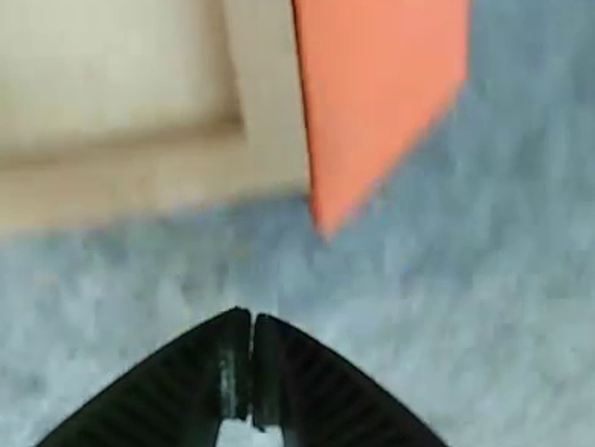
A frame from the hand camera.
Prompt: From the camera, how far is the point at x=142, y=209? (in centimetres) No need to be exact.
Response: 11cm

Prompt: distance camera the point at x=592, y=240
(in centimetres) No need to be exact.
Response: 13cm

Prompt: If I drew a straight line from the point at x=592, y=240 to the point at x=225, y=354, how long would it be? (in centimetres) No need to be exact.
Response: 8cm

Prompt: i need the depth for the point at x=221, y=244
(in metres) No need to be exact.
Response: 0.12m

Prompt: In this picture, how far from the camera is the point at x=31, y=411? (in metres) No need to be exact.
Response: 0.13m

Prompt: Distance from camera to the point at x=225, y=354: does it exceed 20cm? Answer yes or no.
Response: no

